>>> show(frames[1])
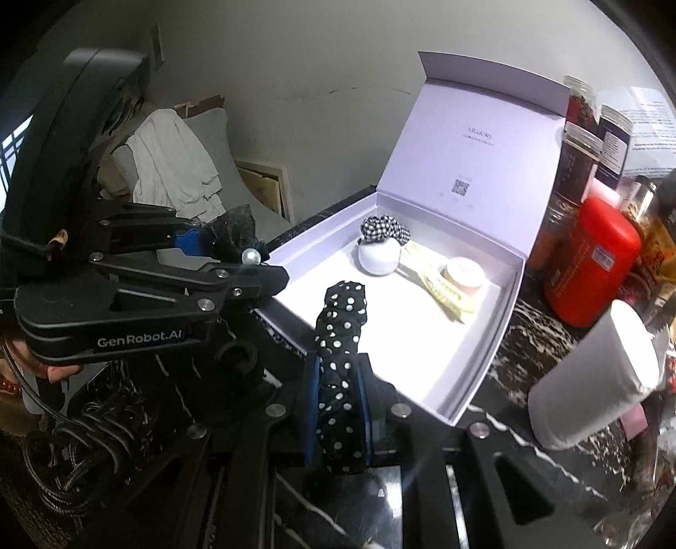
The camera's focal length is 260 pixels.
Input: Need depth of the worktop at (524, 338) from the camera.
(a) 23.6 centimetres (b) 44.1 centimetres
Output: a
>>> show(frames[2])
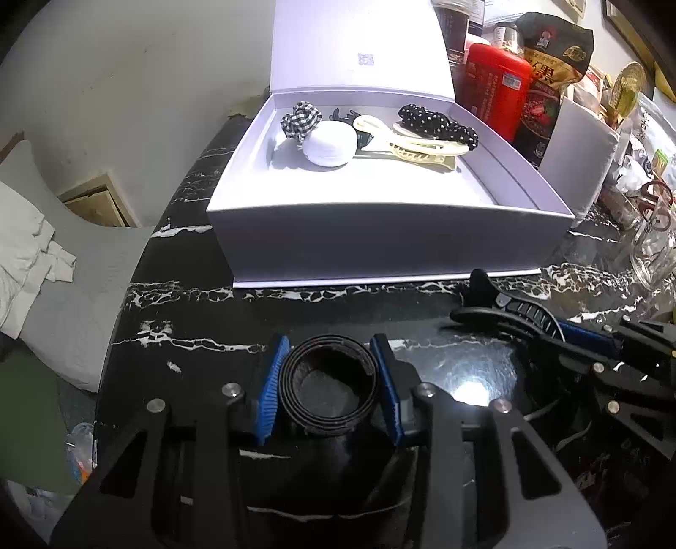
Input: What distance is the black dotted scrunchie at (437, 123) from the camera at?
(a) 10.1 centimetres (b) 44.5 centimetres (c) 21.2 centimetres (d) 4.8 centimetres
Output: c
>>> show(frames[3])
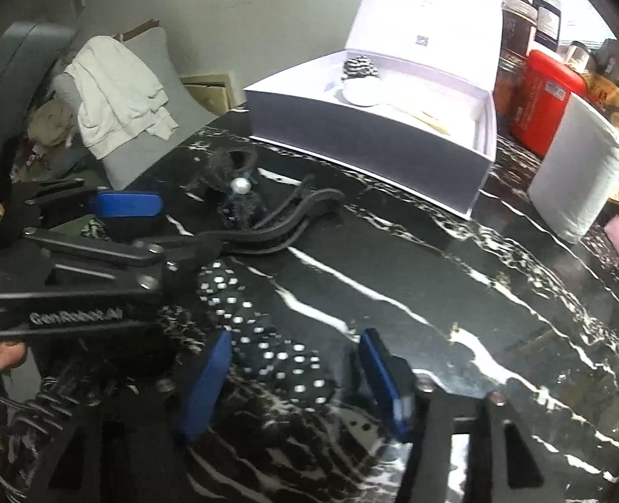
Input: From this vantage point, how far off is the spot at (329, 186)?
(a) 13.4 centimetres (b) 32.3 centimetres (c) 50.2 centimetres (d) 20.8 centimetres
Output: d
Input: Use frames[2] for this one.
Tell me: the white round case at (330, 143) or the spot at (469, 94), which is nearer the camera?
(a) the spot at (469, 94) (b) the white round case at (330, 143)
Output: b
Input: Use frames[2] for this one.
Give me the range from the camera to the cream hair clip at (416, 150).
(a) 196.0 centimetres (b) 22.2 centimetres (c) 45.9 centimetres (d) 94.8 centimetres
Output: b
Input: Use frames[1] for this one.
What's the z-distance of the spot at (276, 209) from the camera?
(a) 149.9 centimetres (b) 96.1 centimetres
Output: b
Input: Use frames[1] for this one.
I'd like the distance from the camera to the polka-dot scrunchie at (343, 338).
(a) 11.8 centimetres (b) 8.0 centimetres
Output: a
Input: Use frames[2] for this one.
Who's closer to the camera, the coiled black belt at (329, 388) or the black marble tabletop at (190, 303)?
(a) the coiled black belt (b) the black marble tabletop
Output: a
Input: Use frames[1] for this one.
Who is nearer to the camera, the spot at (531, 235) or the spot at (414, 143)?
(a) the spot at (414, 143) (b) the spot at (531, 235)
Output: b
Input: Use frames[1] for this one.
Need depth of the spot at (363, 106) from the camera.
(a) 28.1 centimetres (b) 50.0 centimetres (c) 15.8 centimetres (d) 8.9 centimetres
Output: b
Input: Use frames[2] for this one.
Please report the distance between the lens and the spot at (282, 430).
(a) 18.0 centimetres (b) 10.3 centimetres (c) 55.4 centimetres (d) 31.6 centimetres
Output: b
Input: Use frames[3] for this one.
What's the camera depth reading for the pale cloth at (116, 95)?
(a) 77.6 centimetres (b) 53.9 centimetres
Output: b
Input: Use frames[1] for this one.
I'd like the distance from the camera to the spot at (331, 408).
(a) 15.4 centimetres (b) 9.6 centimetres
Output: b
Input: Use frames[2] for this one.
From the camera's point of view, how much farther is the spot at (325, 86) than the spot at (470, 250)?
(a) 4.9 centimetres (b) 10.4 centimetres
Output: b
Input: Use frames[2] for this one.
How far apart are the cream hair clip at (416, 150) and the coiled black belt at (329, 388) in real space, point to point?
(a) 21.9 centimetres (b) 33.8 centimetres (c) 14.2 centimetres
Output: a
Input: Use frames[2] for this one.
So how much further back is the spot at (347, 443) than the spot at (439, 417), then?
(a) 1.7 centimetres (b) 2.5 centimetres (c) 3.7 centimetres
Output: c
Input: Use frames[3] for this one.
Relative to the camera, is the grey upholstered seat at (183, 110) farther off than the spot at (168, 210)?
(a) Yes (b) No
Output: a
